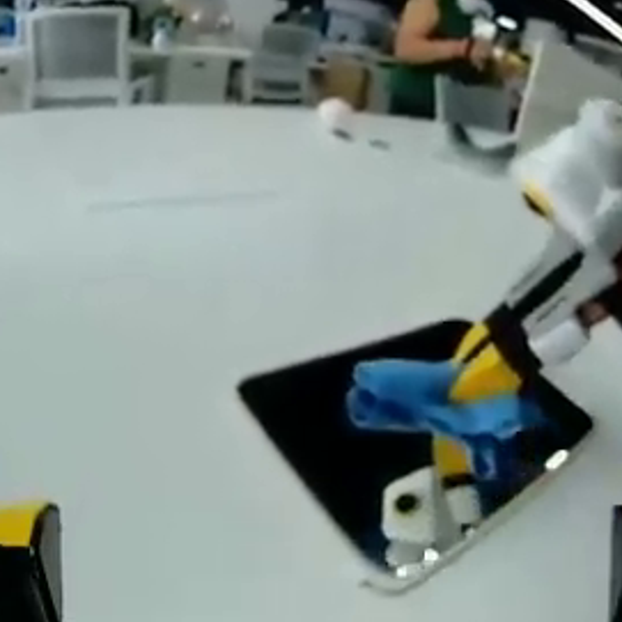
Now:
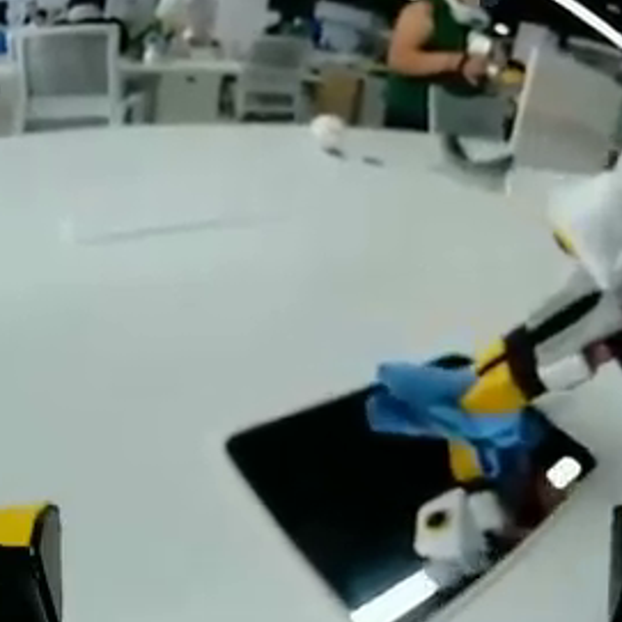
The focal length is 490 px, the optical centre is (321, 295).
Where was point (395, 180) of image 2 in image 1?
[400, 162]
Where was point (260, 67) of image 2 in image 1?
[268, 54]
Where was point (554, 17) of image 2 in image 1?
[561, 14]
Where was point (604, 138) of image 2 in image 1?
hidden
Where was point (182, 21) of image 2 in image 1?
[190, 8]
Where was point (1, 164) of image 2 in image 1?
[11, 138]
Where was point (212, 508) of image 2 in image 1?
[221, 448]
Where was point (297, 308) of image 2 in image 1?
[304, 272]
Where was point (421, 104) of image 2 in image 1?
[427, 93]
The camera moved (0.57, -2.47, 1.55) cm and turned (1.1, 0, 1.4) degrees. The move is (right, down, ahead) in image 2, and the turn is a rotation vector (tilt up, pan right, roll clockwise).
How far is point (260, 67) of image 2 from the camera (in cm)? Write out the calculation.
Match in image 1: (268, 54)
Lens distortion: too large to triangulate
Depth by eye ≈ 286.7 cm
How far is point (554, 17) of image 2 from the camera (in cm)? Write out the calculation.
Match in image 1: (561, 14)
Lens distortion: too large to triangulate
Depth by eye ≈ 483.4 cm
